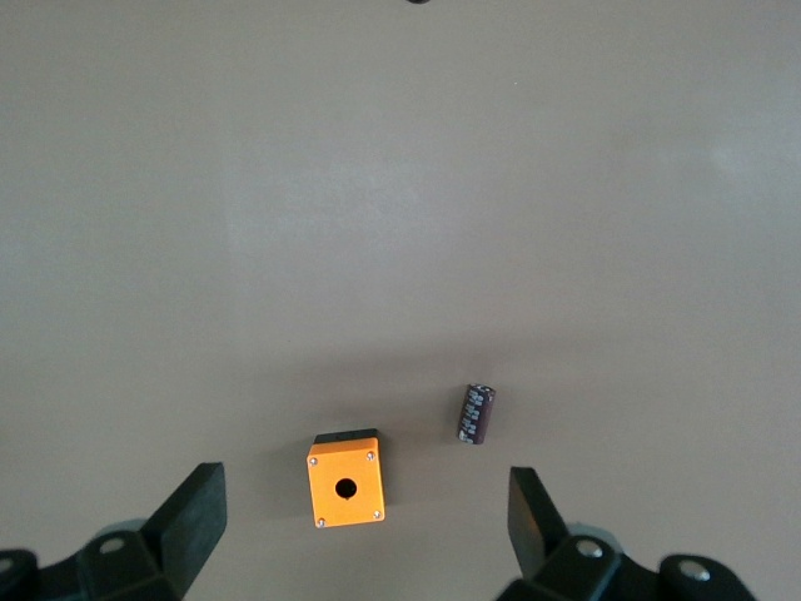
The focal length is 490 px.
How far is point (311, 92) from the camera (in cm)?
52.3
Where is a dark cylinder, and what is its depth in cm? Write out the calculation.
Position in the image: (478, 413)
Endpoints: (468, 442), (482, 385)
Size in the image = √((482 - 468)² + (442 - 385)²) = 59 px
Real size ≈ 6.5 cm
Depth = focal length × real size / size in the image = 490 × 6.5 / 59 = 54.0 cm
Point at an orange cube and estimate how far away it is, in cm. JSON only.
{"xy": [344, 483], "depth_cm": 50.6}
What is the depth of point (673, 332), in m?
0.560
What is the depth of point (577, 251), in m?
0.548
